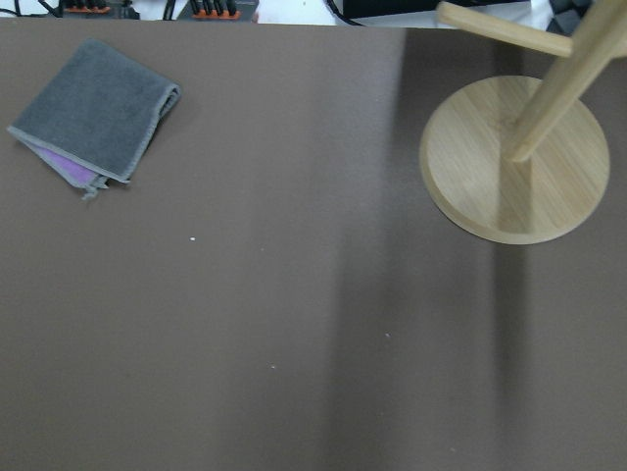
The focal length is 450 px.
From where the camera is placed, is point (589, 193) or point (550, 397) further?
point (589, 193)

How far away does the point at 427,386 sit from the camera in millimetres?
339

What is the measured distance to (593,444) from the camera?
318mm

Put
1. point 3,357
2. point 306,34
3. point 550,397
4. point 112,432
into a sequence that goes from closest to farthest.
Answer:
1. point 550,397
2. point 112,432
3. point 3,357
4. point 306,34

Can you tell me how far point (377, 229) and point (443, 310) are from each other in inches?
3.27

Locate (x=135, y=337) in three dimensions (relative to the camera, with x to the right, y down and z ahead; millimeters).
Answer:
(-146, 84, 370)

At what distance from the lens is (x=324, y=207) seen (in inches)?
15.19

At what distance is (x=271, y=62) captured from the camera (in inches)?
16.92

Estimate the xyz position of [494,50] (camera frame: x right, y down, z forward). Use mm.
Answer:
(163, -167, 412)

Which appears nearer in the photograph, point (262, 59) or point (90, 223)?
point (90, 223)

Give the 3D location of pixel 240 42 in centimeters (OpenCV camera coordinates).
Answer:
(-7.2, -18.5, 43.9)

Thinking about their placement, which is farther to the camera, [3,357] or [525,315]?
[3,357]

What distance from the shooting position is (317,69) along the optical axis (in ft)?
1.39

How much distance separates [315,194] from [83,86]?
0.25 meters

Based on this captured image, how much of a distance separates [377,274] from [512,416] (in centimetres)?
14.1

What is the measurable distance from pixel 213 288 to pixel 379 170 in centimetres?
17.3

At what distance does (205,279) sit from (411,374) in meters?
0.18

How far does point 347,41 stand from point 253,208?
18.4cm

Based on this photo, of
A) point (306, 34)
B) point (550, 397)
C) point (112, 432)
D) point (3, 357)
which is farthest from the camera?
point (306, 34)

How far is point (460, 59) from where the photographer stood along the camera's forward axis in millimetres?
413

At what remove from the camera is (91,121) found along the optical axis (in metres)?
0.42

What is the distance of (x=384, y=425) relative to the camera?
0.34m

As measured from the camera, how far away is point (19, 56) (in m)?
0.46
